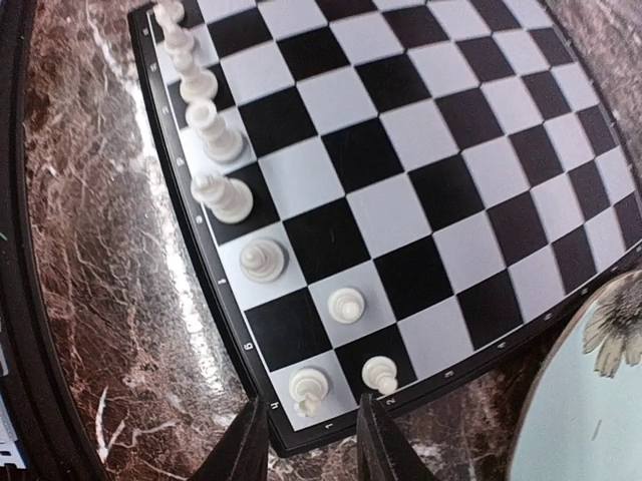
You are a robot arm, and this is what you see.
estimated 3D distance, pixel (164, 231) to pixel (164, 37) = 114 mm.
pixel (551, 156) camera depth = 158 mm.
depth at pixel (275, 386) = 150 mm.
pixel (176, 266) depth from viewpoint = 171 mm.
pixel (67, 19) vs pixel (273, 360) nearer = Pixel (273, 360).
